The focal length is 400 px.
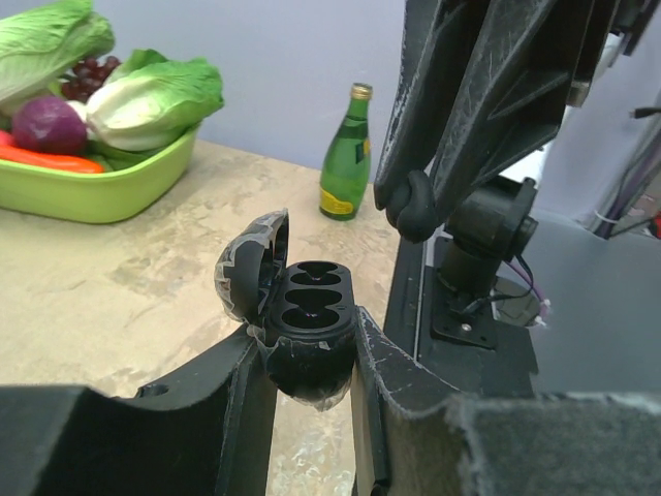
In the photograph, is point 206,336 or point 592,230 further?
point 592,230

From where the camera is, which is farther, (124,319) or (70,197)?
(70,197)

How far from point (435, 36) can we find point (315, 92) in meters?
0.604

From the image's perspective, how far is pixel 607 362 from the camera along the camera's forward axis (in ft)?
1.432

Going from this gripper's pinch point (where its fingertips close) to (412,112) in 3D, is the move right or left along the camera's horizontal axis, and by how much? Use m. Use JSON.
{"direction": "right", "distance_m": 0.033}

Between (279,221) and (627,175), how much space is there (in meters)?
0.703

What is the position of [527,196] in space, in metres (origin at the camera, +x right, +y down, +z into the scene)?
(0.187, -0.054, 0.394)

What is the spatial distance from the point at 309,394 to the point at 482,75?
0.352ft

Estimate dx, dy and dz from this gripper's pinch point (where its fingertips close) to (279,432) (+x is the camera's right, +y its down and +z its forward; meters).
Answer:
(-0.038, 0.119, 0.170)

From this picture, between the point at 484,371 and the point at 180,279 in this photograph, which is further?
the point at 180,279

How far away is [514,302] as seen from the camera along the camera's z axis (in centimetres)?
49.3

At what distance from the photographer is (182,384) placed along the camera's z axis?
7.8 centimetres

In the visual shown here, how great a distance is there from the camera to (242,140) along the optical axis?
772 mm

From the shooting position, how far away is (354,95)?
0.513 metres

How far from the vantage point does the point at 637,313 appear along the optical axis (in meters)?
0.520

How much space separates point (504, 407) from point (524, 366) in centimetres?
43.0

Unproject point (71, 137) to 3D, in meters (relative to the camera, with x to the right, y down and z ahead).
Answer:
(-0.317, -0.136, 0.476)

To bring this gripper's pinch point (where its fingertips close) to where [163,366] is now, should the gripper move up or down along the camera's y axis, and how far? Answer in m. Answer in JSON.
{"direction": "down", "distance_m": 0.076}

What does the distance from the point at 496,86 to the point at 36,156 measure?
51.3 centimetres

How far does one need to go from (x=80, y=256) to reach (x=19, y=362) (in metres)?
0.142

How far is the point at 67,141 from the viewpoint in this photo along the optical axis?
47.4cm

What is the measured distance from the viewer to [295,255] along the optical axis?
20.03 inches

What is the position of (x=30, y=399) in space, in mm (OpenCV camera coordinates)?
(-25, 12, 33)

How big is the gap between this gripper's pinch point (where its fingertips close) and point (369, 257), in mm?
388

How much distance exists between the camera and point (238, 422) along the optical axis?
0.073m

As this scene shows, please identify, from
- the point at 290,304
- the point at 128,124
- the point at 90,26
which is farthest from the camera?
the point at 90,26

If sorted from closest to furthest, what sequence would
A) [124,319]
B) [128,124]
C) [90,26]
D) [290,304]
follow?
[290,304]
[124,319]
[128,124]
[90,26]
